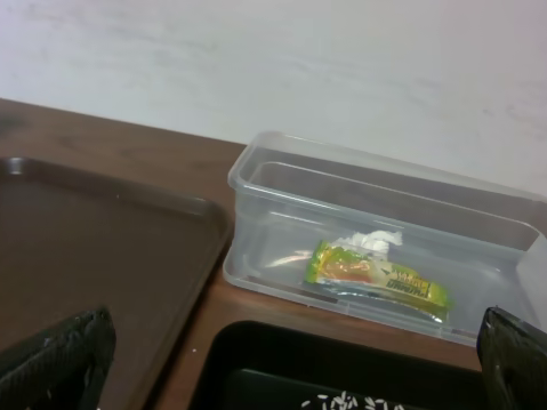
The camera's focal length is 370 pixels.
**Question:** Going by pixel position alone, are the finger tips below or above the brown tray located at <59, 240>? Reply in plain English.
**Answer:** The finger tips appear below the brown tray located at <59, 240> in the 2D image.

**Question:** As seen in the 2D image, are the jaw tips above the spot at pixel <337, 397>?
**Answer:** Yes.

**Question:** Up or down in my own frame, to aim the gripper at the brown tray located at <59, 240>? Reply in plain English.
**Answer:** The gripper should go down.

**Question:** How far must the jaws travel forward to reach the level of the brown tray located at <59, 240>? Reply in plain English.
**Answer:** 22.3 centimeters forward.

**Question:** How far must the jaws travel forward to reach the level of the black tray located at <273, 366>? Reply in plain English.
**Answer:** 12.0 centimeters forward.

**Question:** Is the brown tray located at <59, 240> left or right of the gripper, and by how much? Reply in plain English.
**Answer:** 21.6 centimeters left or so.

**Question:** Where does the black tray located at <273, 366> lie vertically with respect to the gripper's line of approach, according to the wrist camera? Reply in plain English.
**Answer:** Should be 14.4 centimeters down.

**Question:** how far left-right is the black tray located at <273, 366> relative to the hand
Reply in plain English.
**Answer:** Just about 1.3 centimeters left.

